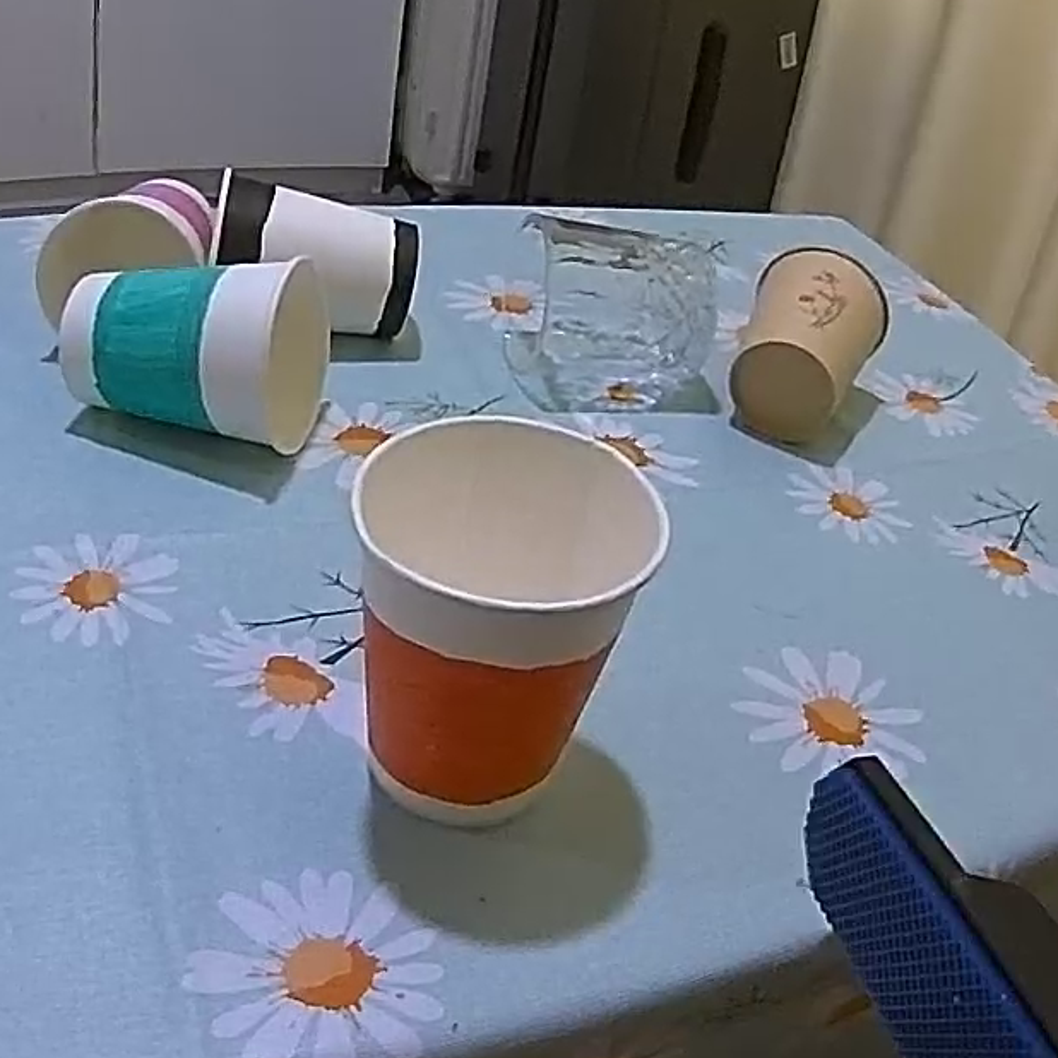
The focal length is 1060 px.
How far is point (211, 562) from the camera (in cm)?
35.4
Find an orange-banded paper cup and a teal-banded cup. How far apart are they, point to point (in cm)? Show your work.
Orange-banded paper cup: pixel (514, 543), depth ≈ 27.6 cm
Teal-banded cup: pixel (209, 350), depth ≈ 37.2 cm
Difference across the image ≈ 11.6 cm
Depth difference = 37.2 − 27.6 = 9.6 cm
Total distance = √(difference across the image² + depth difference²) = √(11.6² + 9.6²) = 15.1 cm
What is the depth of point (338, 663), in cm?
32.2
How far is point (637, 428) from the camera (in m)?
0.453
